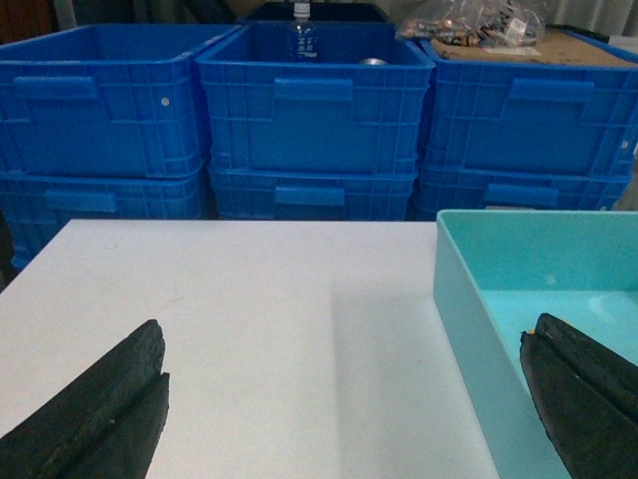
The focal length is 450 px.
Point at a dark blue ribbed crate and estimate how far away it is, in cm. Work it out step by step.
Position in the image: (247, 194)
Opposite edges: (215, 193), (408, 199)
Apparent size = √((408 - 215)² + (199 - 193)²) = 193 px
Actual size ≈ 29.3 cm
Depth = focal length · actual size / apparent size = 450 · 29.3 / 193 = 68.3 cm
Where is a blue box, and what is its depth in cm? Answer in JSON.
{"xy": [99, 100], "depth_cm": 56.7}
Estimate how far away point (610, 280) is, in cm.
48.8
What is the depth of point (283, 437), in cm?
34.5
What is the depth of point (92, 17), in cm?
102.9
